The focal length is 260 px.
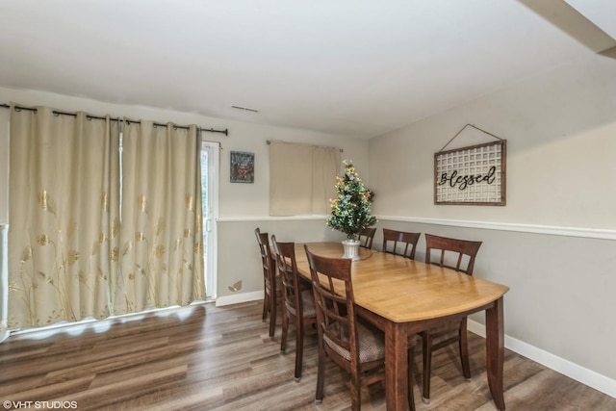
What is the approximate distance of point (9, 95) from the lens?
236 cm

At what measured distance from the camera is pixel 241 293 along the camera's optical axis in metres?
3.29

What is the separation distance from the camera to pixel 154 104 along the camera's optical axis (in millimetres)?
2736

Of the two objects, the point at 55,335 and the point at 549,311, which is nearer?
the point at 549,311

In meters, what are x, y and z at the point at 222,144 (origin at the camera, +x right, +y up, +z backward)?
(-1.06, 0.75, -3.21)

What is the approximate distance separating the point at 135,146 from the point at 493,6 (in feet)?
10.3

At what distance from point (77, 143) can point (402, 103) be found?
3248 millimetres

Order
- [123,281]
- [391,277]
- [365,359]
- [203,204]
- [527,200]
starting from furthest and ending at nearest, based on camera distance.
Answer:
[203,204], [123,281], [527,200], [391,277], [365,359]

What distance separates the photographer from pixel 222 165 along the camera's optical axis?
3195mm

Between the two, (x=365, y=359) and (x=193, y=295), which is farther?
(x=193, y=295)

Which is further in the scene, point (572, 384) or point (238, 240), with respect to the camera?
point (238, 240)

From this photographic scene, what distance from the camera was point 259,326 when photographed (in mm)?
2635

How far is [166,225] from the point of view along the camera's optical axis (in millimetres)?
2857

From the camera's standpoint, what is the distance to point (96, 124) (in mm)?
2584

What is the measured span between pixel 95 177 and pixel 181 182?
765 millimetres

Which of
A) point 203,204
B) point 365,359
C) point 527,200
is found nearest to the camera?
point 365,359

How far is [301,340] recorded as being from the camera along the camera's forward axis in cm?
185

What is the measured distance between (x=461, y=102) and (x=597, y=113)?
3.34 feet

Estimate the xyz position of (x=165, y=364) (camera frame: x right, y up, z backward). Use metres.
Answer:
(-1.12, -1.25, -2.03)

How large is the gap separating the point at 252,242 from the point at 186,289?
3.02ft

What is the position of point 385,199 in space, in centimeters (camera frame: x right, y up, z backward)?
(112, 8, -373)

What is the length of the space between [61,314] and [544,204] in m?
4.37

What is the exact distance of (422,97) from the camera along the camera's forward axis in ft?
8.25
